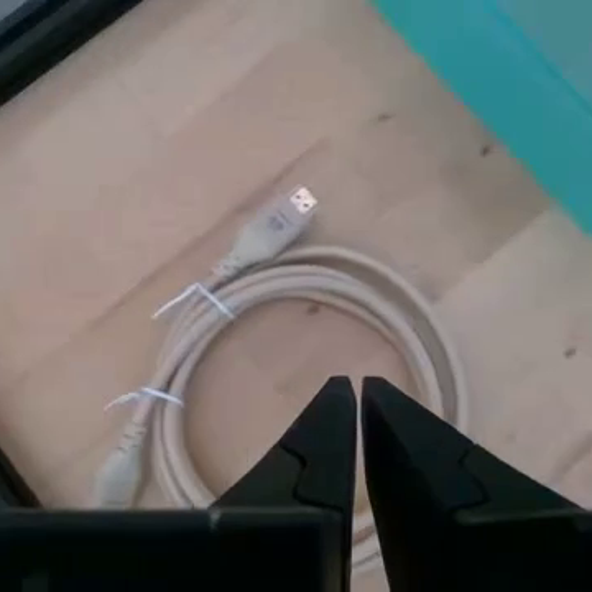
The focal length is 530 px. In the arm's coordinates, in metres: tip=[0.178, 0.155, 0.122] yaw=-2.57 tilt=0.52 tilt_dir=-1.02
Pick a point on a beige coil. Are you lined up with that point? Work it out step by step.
Beige coil: pixel (300, 352)
Where the gripper would land: (324, 393)
Gap right in the image ≈ -0.011 m
Gap up in the image ≈ 0.018 m
Image right, in the arm's axes = (cos(yaw), sin(yaw)) = (cos(-2.57), sin(-2.57)) = (-0.841, -0.541)
Image up, in the arm's axes = (-sin(yaw), cos(yaw)) = (0.541, -0.841)
Move = gap right × image right + gap up × image up = -0.011 × (-0.841, -0.541) + 0.018 × (0.541, -0.841) = (0.019, -0.009) m
New position = tip + move = (0.178, 0.155) + (0.019, -0.009) = (0.197, 0.146) m
Length of the move = √(0.019² + (-0.009)²) = 0.021 m
Lined up (within 0.02 m)? 0.021 ≥ 0.02, so no
